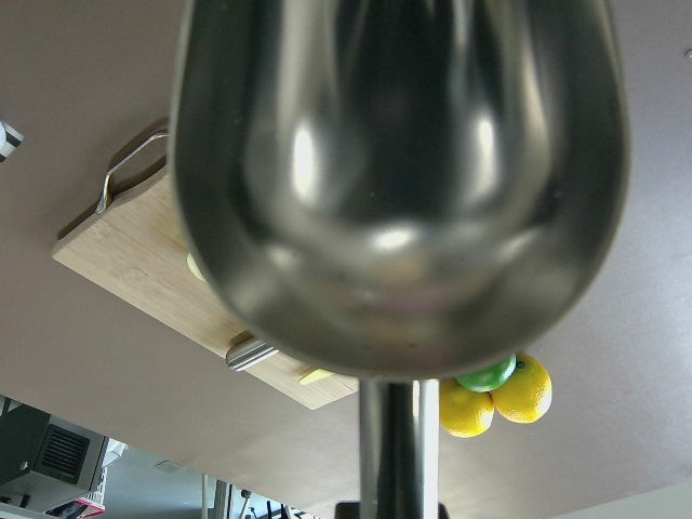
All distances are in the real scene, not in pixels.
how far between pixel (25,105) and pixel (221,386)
35.4 cm

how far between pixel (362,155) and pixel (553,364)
55.3 cm

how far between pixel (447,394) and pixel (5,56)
47.8 cm

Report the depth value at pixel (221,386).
56.9 cm

